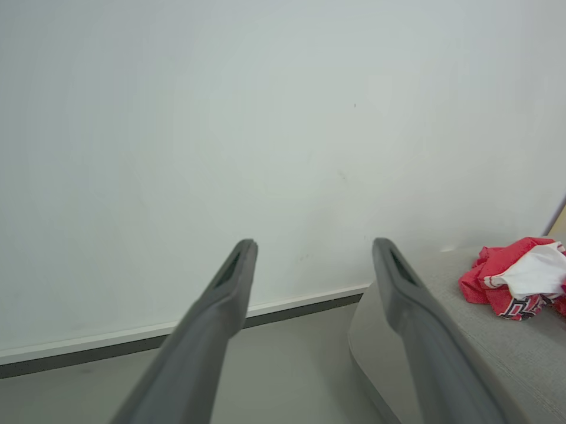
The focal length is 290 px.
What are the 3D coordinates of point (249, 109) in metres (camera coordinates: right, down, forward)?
(-0.060, -0.184, 0.532)

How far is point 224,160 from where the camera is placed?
21.78 inches

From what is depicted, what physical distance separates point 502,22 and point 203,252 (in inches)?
35.90

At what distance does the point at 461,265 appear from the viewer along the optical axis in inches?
21.29

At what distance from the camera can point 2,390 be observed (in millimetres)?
530

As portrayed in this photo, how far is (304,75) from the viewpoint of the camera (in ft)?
1.78

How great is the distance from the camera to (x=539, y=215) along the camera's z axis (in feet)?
4.10

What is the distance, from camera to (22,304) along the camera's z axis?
0.51 meters

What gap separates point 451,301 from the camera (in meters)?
0.46

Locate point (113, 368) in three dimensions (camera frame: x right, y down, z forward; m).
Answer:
(-0.359, 0.332, 0.609)

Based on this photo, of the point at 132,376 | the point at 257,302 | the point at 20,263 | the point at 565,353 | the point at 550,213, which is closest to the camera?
the point at 565,353

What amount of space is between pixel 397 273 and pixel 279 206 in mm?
565

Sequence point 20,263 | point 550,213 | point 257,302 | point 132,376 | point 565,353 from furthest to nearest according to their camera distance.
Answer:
point 550,213
point 257,302
point 132,376
point 20,263
point 565,353

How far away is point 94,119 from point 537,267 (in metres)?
0.71

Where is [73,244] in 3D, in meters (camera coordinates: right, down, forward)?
(-0.358, 0.055, 0.509)

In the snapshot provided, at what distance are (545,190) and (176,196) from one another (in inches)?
59.41

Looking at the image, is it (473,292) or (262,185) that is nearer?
(473,292)

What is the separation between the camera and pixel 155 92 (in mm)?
465

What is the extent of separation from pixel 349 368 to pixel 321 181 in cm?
47.4

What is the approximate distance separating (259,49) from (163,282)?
0.48 metres

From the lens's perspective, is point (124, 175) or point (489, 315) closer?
point (489, 315)

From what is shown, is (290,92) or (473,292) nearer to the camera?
(473,292)

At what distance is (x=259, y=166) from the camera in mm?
585
